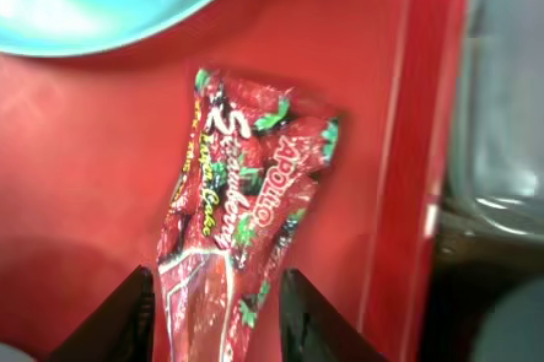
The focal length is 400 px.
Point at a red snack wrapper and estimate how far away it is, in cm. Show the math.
Location: (264, 129)
Edges: (170, 210), (291, 237)
Size in the image = sqrt((291 - 170)^2 + (237 - 210)^2) = 124 px
True size: about 4.6 cm
Distance from the camera = focal length * true size / size in the image = 400 * 4.6 / 124 = 14.8 cm
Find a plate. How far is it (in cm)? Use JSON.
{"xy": [76, 6], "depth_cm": 15.5}
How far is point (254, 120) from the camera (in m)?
0.146
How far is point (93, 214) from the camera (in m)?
0.158
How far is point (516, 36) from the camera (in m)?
0.145
